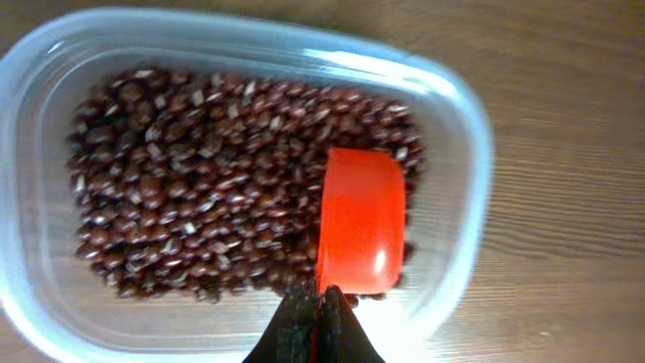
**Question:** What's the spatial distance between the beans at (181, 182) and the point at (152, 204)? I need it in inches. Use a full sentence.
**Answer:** The point at (152, 204) lies at a distance from the beans at (181, 182) of about 0.5 inches.

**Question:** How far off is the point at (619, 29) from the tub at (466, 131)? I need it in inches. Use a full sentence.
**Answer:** The segment joining the tub at (466, 131) and the point at (619, 29) has a length of 4.9 inches.

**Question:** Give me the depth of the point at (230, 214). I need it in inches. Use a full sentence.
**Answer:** The z-distance from the camera to the point at (230, 214) is 5.3 inches.

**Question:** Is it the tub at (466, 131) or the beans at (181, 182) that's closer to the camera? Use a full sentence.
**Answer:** Of the tub at (466, 131) and the beans at (181, 182), the lower depth value goes to the beans.

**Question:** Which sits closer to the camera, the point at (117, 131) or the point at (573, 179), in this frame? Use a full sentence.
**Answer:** Checking the point at (117, 131) against the point at (573, 179), the one with less depth is the point at (117, 131).

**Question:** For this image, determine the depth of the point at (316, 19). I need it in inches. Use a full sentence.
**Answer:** Judging by eye, the point at (316, 19) is 6.6 inches from the camera.

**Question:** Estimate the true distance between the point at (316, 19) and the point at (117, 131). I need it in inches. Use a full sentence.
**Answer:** The straight-line distance between the point at (316, 19) and the point at (117, 131) is 4.3 inches.

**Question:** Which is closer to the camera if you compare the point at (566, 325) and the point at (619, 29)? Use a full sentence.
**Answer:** When the point at (566, 325) and the point at (619, 29) are compared by distance to the camera, the closer is the point at (619, 29).

